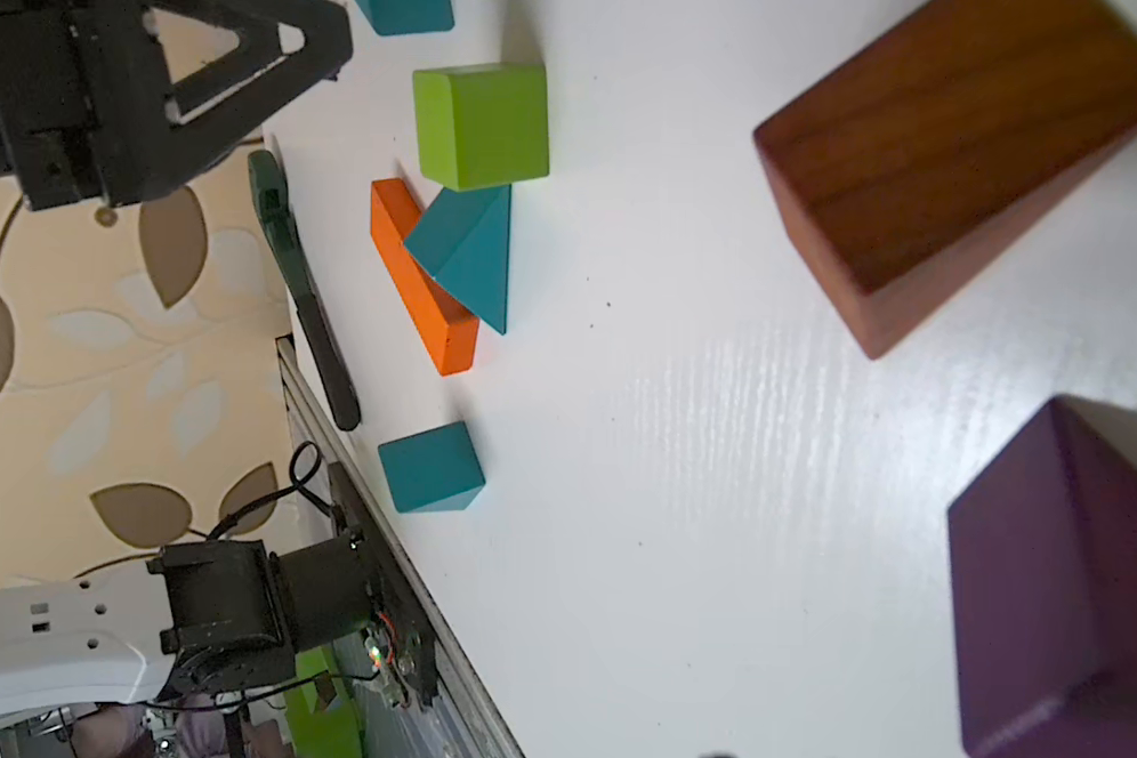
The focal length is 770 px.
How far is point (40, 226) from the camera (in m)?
0.671
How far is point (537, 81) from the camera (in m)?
0.209
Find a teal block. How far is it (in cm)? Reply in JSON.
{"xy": [460, 238], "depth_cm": 25.0}
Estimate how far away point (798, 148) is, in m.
0.105
